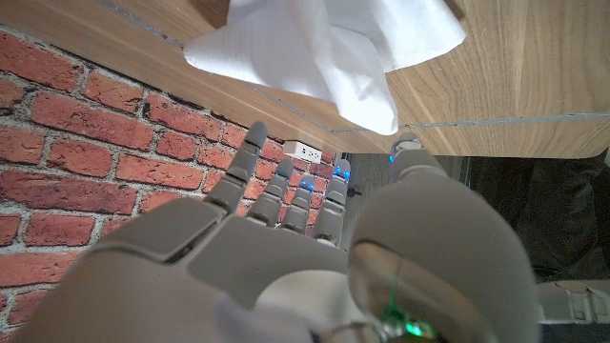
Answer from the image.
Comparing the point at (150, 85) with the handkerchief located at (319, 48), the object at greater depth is the point at (150, 85).
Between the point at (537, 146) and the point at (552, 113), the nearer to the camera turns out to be the point at (552, 113).
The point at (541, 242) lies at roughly 0.927 m from the camera.
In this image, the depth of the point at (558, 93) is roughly 0.239 m.
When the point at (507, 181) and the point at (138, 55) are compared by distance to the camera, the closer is the point at (138, 55).
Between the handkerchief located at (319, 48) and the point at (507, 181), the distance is 1.725 m.
